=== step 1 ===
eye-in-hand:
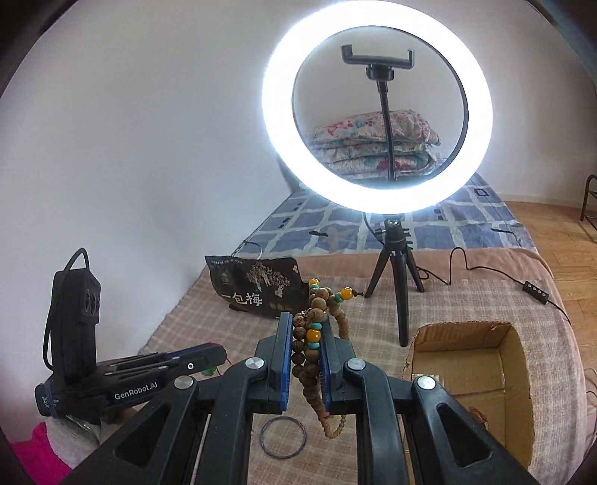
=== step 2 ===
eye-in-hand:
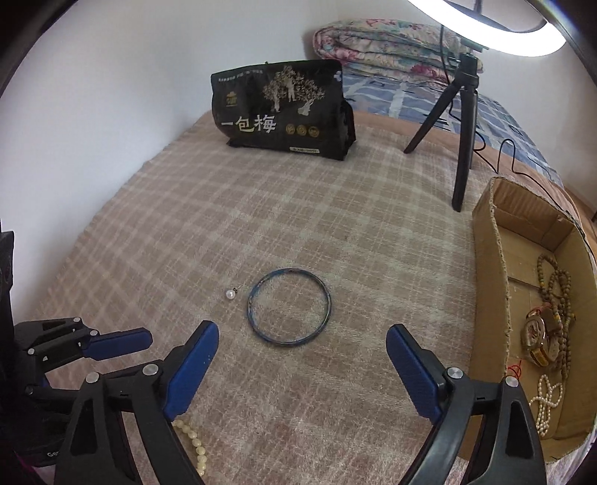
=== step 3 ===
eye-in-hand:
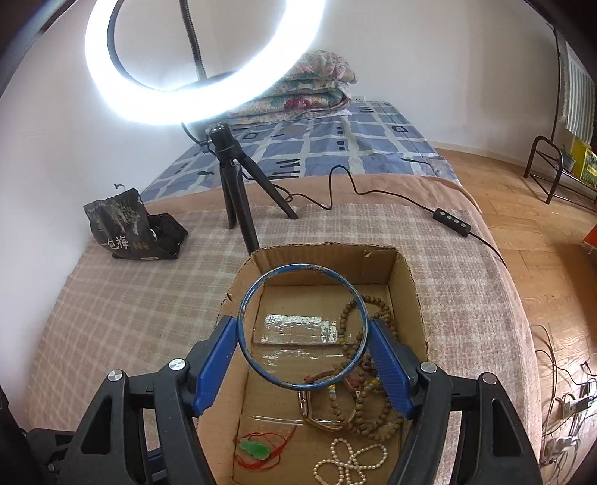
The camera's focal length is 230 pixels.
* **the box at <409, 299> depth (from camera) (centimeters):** 19.5
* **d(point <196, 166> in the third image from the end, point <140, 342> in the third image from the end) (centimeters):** 57.0
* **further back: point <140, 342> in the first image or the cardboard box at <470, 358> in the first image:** point <140, 342> in the first image
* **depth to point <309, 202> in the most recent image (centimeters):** 40.8
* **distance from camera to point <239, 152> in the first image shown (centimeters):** 84.5
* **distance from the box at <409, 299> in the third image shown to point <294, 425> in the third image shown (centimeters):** 16.1
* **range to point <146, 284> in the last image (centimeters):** 33.2
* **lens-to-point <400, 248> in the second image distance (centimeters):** 20.8
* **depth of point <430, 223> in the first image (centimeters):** 62.2
